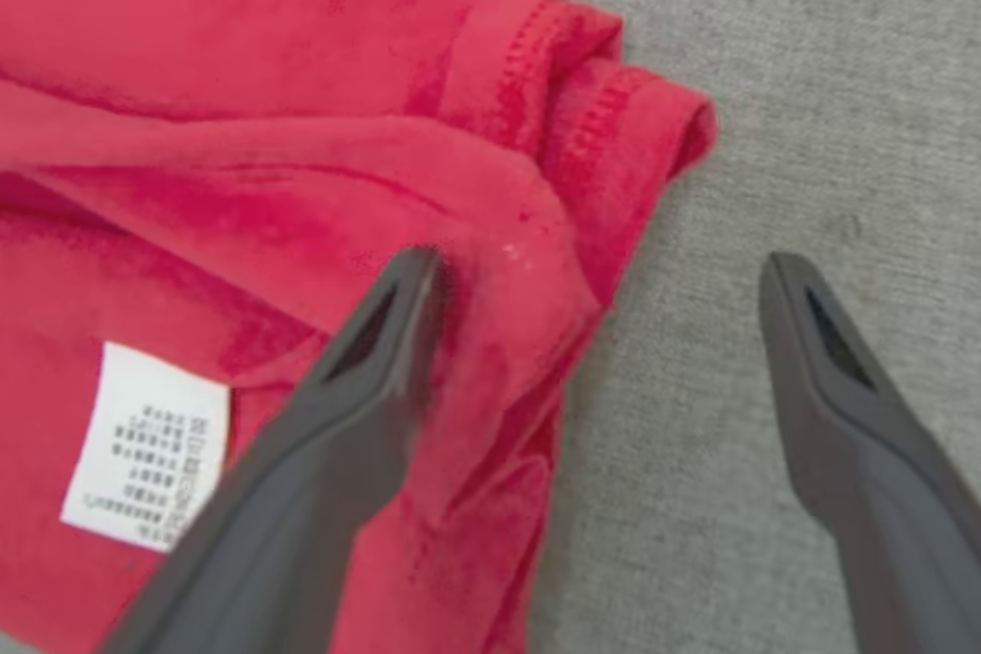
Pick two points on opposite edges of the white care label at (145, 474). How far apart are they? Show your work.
True size ≈ 3.0 cm
Opposite edges: (128, 541), (173, 366)
Size in pixels = sqrt((173 - 128)^2 + (541 - 366)^2) = 181 px
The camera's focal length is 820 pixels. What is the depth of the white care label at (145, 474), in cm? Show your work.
Depth = focal length * true size / size in pixels = 820 * 3.0 / 181 = 13.6 cm
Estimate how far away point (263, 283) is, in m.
0.133
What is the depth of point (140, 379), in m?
0.141
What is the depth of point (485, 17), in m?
0.135
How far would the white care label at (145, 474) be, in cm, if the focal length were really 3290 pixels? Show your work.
Depth = focal length * true size / size in pixels = 3290 * 3.0 / 181 = 54.5 cm
